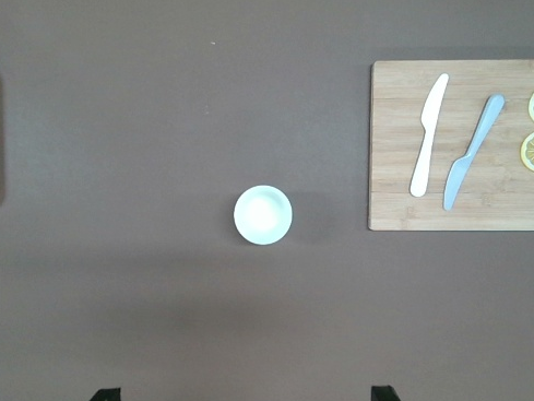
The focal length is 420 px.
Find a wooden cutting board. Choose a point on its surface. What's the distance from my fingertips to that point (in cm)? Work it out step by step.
Where the fingertips would meet: at (246, 393), depth ≈ 16.4 cm
Wooden cutting board: at (501, 197), depth ≈ 60.7 cm
Forward = object depth − fingertip depth = 60.7 − 16.4 = 44.3 cm
Right of the fingertips ≈ 33.9 cm
Down from the fingertips ≈ -12.1 cm
Total distance = √(forward² + right² + down²) = √(44.3² + 33.9² + (-12.1)²) = 57.1 cm
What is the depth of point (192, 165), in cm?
62.8
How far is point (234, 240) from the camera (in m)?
0.638
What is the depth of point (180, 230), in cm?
63.9
